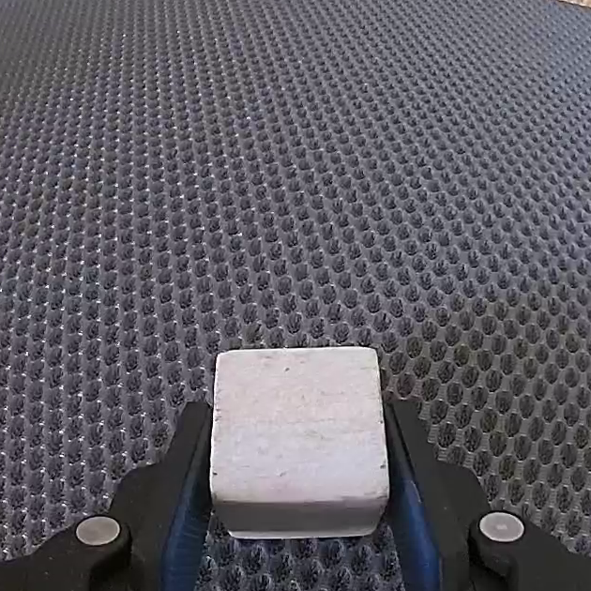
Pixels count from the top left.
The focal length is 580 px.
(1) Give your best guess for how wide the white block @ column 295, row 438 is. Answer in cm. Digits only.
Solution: 3.2
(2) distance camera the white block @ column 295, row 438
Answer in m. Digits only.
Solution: 0.105
